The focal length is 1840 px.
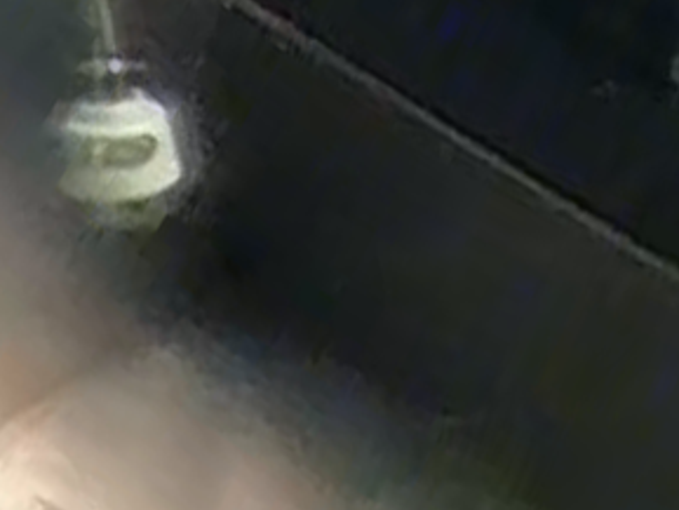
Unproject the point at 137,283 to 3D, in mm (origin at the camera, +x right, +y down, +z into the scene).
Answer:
(-140, 19, 1281)

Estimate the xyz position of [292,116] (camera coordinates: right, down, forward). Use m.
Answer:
(-0.031, -0.092, 1.209)

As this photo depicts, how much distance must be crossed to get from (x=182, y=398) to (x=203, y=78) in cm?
23.8

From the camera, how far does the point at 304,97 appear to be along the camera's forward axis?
117.9cm

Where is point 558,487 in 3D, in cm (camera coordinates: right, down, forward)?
(12.9, 13.7, 109.6)

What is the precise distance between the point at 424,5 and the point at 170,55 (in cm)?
20.0

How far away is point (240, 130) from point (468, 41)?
18.5cm

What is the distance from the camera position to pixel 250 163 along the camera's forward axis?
1.264 meters

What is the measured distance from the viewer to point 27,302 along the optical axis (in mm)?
1291

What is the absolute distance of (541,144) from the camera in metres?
1.338

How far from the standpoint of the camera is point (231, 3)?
117.1 centimetres

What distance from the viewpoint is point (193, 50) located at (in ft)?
3.999

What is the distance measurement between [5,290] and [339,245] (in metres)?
0.234

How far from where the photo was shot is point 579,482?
108.6 cm

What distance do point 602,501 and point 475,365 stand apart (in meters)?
0.147

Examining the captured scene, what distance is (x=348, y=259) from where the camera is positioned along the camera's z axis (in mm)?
1288

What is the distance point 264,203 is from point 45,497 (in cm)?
24.7

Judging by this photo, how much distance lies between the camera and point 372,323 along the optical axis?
130.5 centimetres
